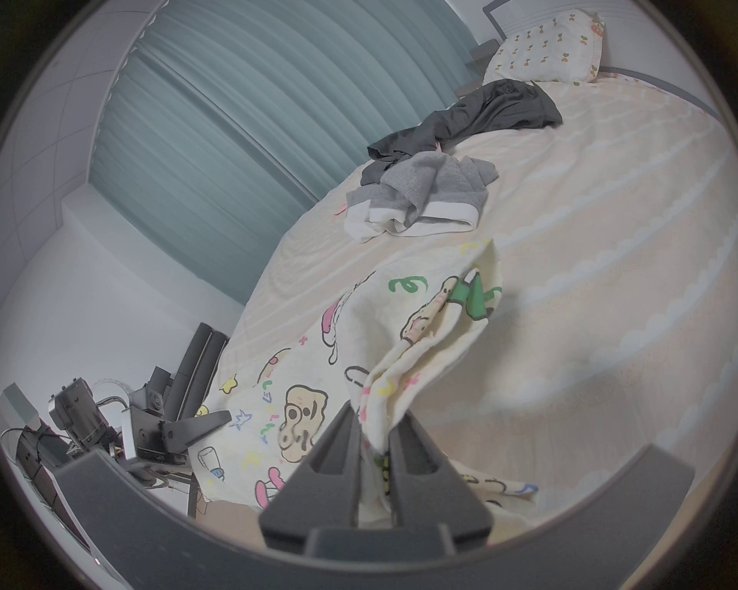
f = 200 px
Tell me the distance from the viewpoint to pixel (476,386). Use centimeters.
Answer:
~13.7 centimeters
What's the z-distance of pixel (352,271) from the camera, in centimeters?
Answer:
~37.6 centimeters
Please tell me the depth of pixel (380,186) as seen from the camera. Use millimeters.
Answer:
~301 millimeters
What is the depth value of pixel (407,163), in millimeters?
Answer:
~273 millimeters
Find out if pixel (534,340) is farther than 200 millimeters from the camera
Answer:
No
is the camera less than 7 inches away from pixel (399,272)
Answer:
Yes
